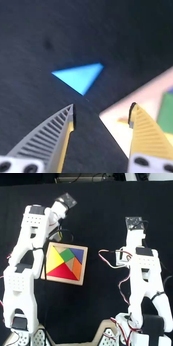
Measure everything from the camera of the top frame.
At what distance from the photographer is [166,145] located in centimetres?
8.5

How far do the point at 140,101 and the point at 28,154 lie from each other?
4.13 inches

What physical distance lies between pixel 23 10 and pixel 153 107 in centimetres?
14.6

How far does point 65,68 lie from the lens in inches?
6.08

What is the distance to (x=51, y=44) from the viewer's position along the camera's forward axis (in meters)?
0.152

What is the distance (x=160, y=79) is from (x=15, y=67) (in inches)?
5.39

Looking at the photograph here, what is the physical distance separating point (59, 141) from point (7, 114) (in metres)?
0.114

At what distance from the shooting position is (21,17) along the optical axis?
0.151m

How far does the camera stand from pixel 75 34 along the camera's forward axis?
145mm

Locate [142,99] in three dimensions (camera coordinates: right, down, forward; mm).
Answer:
(50, 12, 148)

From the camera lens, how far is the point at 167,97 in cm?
14.1

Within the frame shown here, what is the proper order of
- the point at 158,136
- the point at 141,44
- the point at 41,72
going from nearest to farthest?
the point at 158,136 → the point at 141,44 → the point at 41,72

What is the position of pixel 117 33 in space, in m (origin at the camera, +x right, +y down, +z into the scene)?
(0.026, -0.045, 0.139)

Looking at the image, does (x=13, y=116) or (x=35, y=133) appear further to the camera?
(x=13, y=116)

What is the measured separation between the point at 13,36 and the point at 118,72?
0.105m

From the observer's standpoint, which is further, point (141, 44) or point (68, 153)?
point (68, 153)

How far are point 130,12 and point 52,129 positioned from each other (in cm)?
10.8

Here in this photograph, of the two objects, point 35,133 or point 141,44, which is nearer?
point 35,133

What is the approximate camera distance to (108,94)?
153 mm

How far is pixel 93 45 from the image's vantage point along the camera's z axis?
14.5cm

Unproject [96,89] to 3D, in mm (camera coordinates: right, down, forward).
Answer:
(10, 3, 154)

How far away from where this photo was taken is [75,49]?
14.8 cm

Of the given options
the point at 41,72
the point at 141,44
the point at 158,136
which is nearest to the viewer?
the point at 158,136
